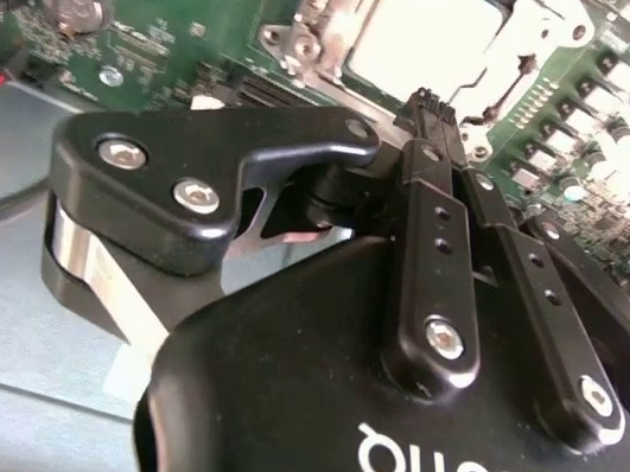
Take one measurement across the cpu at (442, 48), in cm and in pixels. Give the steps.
Actual size ≈ 4.2 cm
Edges: (373, 14), (482, 69)
Size in the image = √((482 − 373)² + (69 − 14)²) = 122 px
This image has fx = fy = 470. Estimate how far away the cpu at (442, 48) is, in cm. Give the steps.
Depth = focal length × actual size / size in the image = 470 × 4.2 / 122 = 16.2 cm
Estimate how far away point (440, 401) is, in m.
0.073
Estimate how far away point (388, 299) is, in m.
0.084
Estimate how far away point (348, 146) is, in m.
0.119
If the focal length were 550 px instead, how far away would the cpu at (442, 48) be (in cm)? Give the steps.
Depth = focal length × actual size / size in the image = 550 × 4.2 / 122 = 18.9 cm
